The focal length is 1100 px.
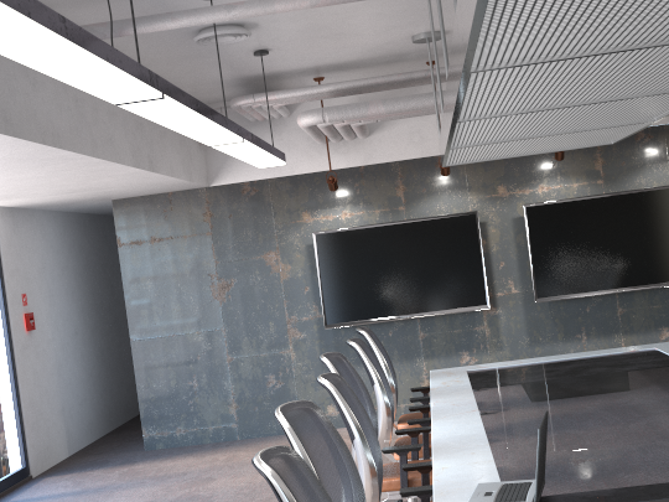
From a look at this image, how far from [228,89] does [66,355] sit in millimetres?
3485

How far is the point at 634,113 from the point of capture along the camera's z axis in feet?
21.3

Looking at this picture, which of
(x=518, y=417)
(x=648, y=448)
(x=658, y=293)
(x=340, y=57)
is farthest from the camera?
(x=658, y=293)

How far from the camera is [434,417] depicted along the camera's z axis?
6.09 m

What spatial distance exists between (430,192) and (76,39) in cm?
751

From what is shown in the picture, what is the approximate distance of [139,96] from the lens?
4428mm

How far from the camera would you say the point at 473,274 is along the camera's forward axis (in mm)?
10593

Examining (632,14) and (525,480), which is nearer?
(632,14)

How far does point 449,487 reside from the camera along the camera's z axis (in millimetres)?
4307

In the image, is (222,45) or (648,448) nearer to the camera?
(648,448)

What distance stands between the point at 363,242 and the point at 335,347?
1088 millimetres

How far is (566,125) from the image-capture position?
6.74m

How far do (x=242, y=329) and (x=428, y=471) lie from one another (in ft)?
18.8

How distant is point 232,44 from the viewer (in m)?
8.14

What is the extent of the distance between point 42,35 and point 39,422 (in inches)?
316

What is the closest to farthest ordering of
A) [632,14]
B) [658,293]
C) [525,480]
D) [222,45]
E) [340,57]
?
[632,14] < [525,480] < [222,45] < [340,57] < [658,293]

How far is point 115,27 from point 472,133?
2.14 m

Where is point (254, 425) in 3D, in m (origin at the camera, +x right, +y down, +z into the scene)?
(-0.80, 1.74, 10.91)

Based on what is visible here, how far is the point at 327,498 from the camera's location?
3431 mm

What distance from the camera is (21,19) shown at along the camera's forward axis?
2.97m

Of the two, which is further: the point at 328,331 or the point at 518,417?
the point at 328,331

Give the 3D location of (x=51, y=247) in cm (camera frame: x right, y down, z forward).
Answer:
(-299, -4, 1161)

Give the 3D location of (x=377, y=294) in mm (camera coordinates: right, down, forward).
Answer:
(415, 423, 10672)
